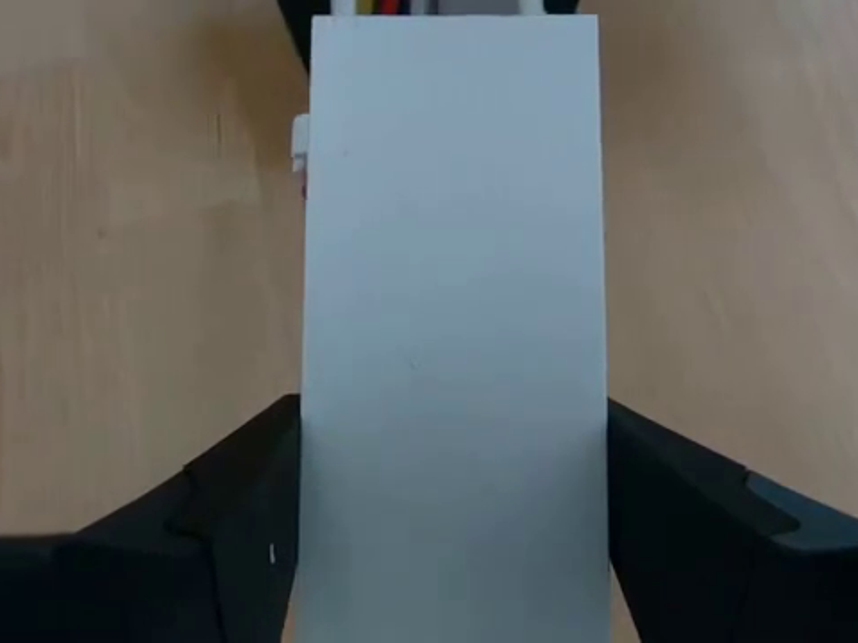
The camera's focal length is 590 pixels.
Seen from the gripper's frame, the fingertips reach the white strip at (454, 383) by moving 1 mm right, 15 mm up and 13 mm back.
